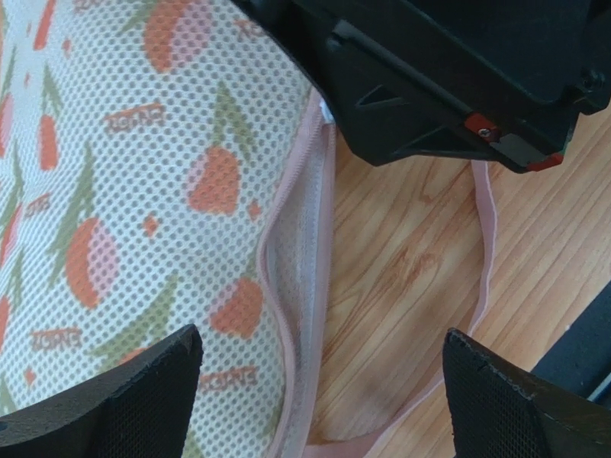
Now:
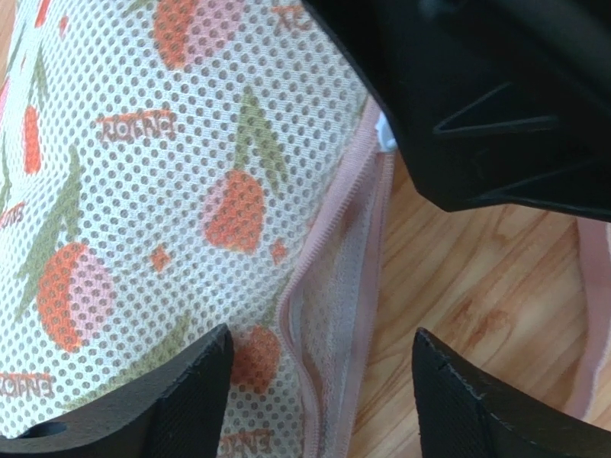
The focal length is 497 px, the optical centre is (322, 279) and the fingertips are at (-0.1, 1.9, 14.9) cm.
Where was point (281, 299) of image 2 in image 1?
[258, 252]
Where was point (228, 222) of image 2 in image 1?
[209, 190]
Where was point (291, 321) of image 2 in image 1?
[268, 271]
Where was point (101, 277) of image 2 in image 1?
[108, 245]
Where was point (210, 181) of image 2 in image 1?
[193, 156]
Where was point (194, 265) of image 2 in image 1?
[180, 229]
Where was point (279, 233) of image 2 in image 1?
[253, 195]
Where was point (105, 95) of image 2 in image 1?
[109, 97]
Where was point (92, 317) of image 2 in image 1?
[104, 279]
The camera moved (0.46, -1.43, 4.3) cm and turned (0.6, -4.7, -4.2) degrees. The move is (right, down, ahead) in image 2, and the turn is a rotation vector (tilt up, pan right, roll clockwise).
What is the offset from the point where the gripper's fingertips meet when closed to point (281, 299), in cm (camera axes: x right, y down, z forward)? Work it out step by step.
Match in image 1: (258, 252)
Lens distortion: small
Without the rotation = (258, 252) rotated by (-0.6, 4.7, 4.2) degrees = (301, 254)
Disparity in y = 254 - 299 = -45 px
Pixels from centre = 254 - 279 = -25 px
Depth = (focal length · move down - pixels from centre · move ahead) / disparity = (497 · (-1.43) - (-25) · 4.3) / (-45) = (-710.71 - (-107.5)) / (-45) = -603.21 / (-45) = 13.4 cm
Right of the camera = (x - centre x) · depth / focal length = (281 - 322) · 13.4 / 497 = -1.1 cm
Down from the camera = (y - centre y) · depth / focal length = (299 - 279) · 13.4 / 497 = 0.5 cm
Offset = (right, down, depth) - fingertips = (-1.1, 0.5, 13.4) - (-0.1, 1.9, 14.9) = (-1.0, -1.4, -1.5) cm
Is that point where the fingertips would close? no
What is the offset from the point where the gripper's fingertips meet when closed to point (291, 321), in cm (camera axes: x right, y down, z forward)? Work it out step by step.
Match in image 1: (268, 271)
Lens distortion: small
Without the rotation = (268, 271) rotated by (-0.6, 4.7, 4.2) degrees = (309, 274)
Disparity in y = 274 - 321 = -47 px
Pixels from centre = 274 - 279 = -5 px
Depth = (focal length · move down - pixels from centre · move ahead) / disparity = (497 · (-1.43) - (-5) · 4.3) / (-47) = (-710.71 - (-21.5)) / (-47) = -689.21 / (-47) = 14.7 cm
Right of the camera = (x - centre x) · depth / focal length = (291 - 322) · 14.7 / 497 = -0.9 cm
Down from the camera = (y - centre y) · depth / focal length = (321 - 279) · 14.7 / 497 = 1.2 cm
Offset = (right, down, depth) - fingertips = (-0.9, 1.2, 14.7) - (-0.1, 1.9, 14.9) = (-0.8, -0.7, -0.2) cm
Is that point where the fingertips would close? yes
